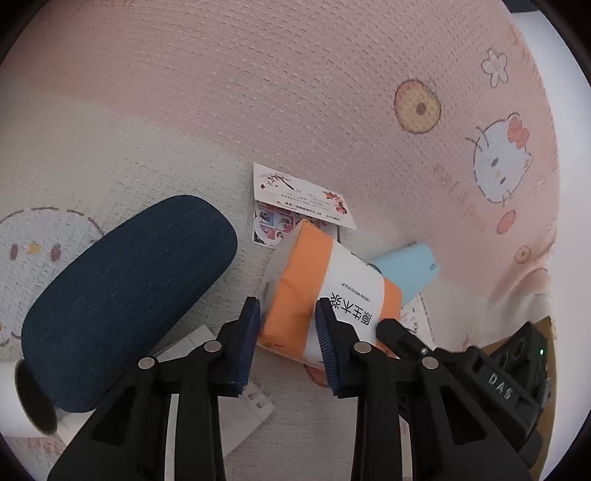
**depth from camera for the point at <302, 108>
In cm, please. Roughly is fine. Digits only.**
18

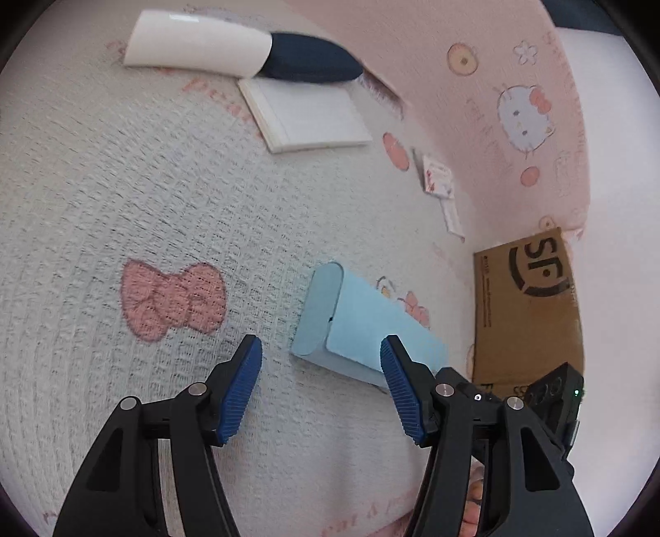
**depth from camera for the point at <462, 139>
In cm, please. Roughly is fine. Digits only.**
40

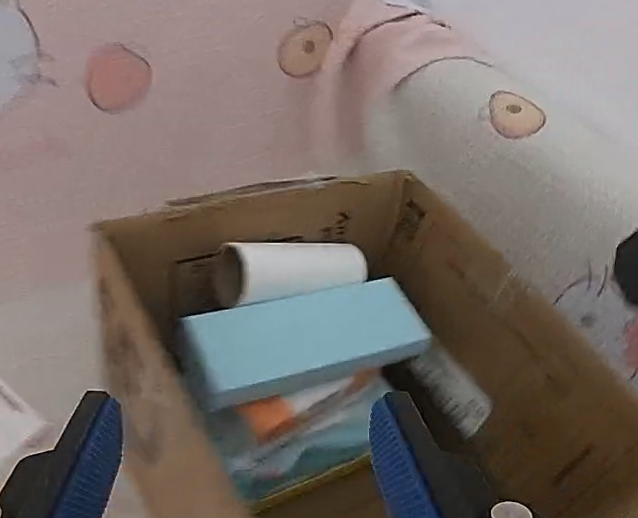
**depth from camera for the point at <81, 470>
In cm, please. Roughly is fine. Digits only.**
9

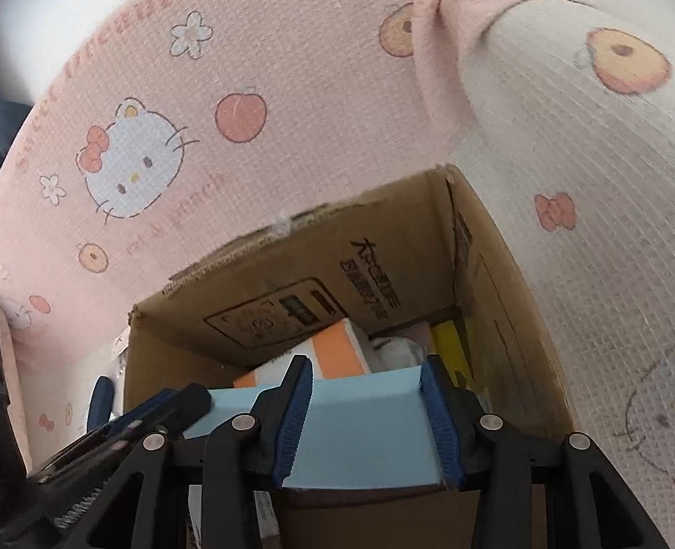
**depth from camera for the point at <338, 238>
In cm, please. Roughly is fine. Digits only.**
17

